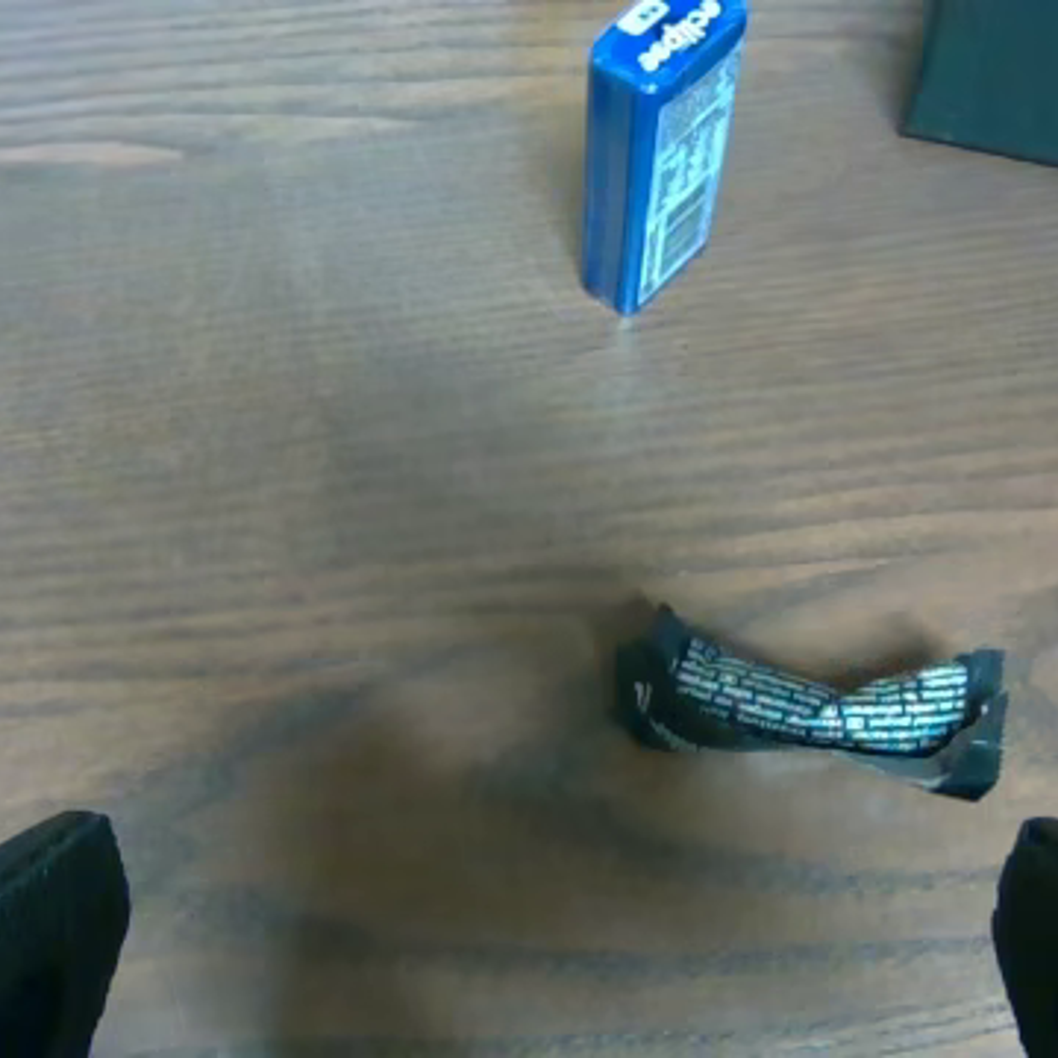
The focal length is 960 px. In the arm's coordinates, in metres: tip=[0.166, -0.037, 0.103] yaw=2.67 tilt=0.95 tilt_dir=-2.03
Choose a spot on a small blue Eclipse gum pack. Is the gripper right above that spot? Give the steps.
Small blue Eclipse gum pack: pixel (668, 54)
Where the gripper would land: (549, 954)
Offset right in the image ≈ 0.023 m
Offset up in the image ≈ 0.177 m
Image right, in the arm's axes = (cos(yaw), sin(yaw)) = (cos(2.67), sin(2.67)) = (-0.891, 0.454)
Image up, in the arm's axes = (-sin(yaw), cos(yaw)) = (-0.454, -0.891)
Move = offset right · image right + offset up · image up = 0.023 · (-0.891, 0.454) + 0.177 · (-0.454, -0.891) = (-0.101, -0.147) m
Target = tip + move = (0.166, -0.037) + (-0.101, -0.147) = (0.065, -0.184) m
Length of the move = √((-0.101)² + (-0.147)²) = 0.178 m
Lined up (within 0.02 m)? 0.178 ≥ 0.02, so no
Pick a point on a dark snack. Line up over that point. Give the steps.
Dark snack: pixel (915, 724)
Where the gripper would land: (549, 954)
Offset right in the image ≈ 0.071 m
Offset up in the image ≈ 0.041 m
Image right, in the arm's axes = (cos(yaw), sin(yaw)) = (cos(2.67), sin(2.67)) = (-0.891, 0.454)
Image up, in the arm's axes = (-sin(yaw), cos(yaw)) = (-0.454, -0.891)
Move = offset right · image right + offset up · image up = 0.071 · (-0.891, 0.454) + 0.041 · (-0.454, -0.891) = (-0.082, -0.004) m
Target = tip + move = (0.166, -0.037) + (-0.082, -0.004) = (0.084, -0.041) m
Length of the move = √((-0.082)² + (-0.004)²) = 0.082 m
Lined up to begin with (within 0.02 m)? 0.082 ≥ 0.02, so no
